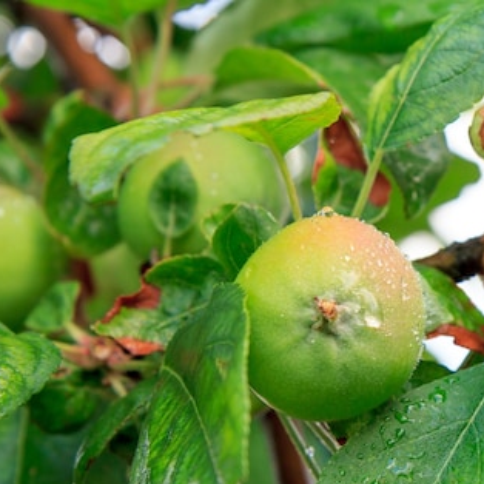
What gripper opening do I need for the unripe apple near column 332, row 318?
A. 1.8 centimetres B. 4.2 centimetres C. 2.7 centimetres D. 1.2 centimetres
B
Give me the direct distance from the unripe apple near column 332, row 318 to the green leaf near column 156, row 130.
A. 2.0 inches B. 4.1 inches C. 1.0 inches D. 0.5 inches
A
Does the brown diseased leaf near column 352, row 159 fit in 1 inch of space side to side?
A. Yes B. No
A
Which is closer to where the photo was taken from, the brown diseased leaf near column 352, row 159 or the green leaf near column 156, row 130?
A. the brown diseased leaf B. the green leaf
B
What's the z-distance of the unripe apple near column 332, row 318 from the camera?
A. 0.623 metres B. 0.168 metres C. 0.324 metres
C
